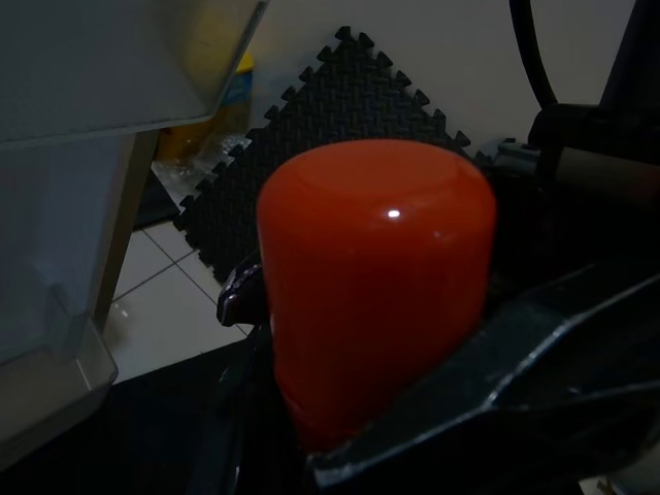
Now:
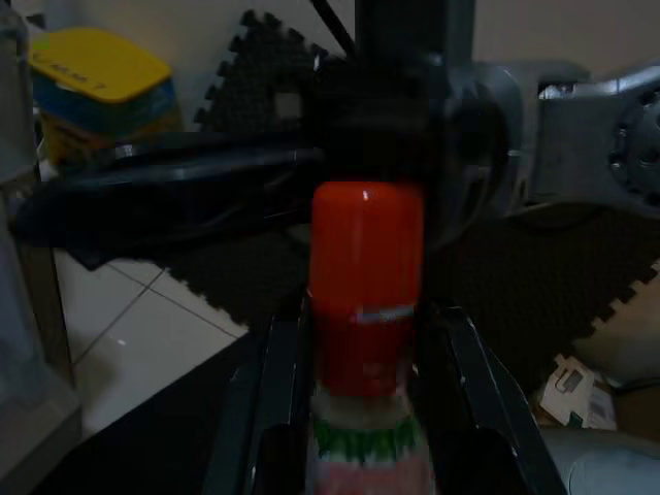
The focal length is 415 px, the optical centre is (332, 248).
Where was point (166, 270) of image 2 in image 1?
[197, 252]
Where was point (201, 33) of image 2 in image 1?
[294, 37]
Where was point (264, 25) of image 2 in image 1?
[357, 43]
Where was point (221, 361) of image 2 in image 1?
[227, 355]
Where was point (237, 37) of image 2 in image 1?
[328, 48]
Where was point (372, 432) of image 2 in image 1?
moved
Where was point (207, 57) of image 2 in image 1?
[293, 60]
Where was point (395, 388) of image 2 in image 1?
moved
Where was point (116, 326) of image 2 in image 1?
[135, 292]
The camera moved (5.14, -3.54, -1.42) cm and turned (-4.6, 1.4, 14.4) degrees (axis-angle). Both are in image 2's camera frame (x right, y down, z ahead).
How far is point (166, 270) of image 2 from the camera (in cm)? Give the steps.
In image 1: (197, 252)
Lens distortion: small
With the camera's turn undone = (197, 252) rotated by (4.6, -1.4, -14.4) degrees = (187, 254)
Parallax in x = 187 - 166 = 21 px
Pixels from centre = 187 - 332 = -145 px
Depth = (focal length * move right - pixels from centre * move ahead) / parallax = (415 * 5.14 - (-145) * (-1.42)) / 21 = (2133.1 - 205.9) / 21 = 1927.2 / 21 = 91.8 cm
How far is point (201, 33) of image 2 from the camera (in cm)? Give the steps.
In image 1: (294, 37)
Lens distortion: small
With the camera's turn undone = (294, 37) rotated by (4.6, -1.4, -14.4) degrees = (224, 11)
Parallax in x = 224 - 201 = 23 px
Pixels from centre = 224 - 332 = -108 px
Depth = (focal length * move right - pixels from centre * move ahead) / parallax = (415 * 5.14 - (-108) * (-1.42)) / 23 = (2133.1 - 153.36) / 23 = 1979.74 / 23 = 86.1 cm
